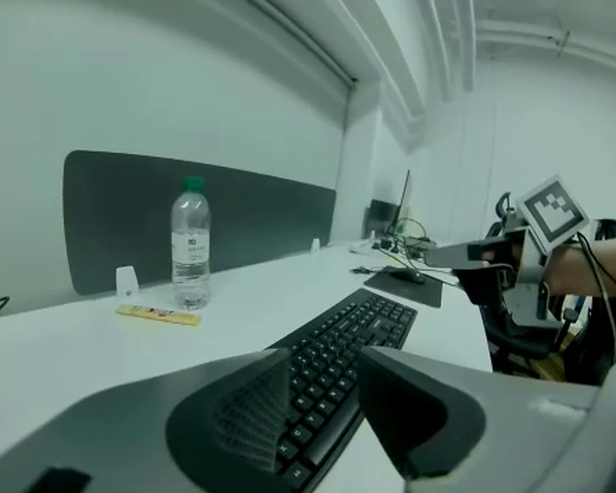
Which is the far one, the surface at (348,177) or the surface at (169,252)?
surface at (348,177)

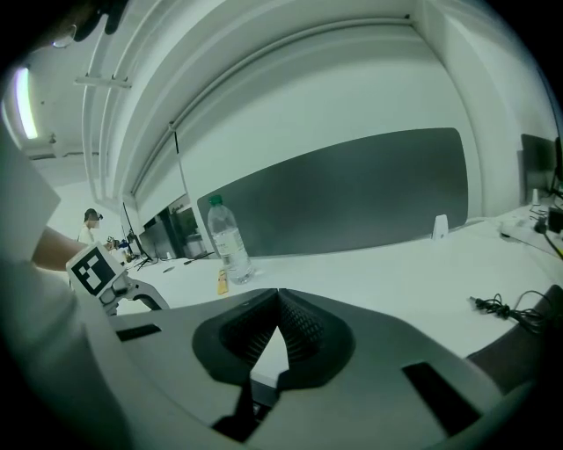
Which is the far one, the surface at (281,133) or the surface at (242,174)?
surface at (242,174)

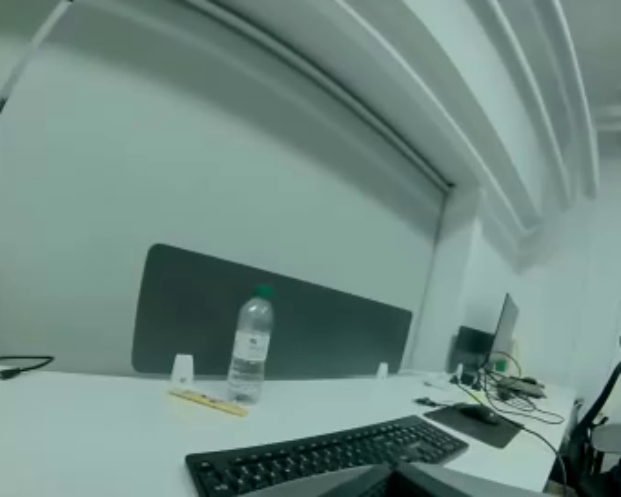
Which is the far one, the surface at (563,306) or the surface at (155,228)?
surface at (563,306)

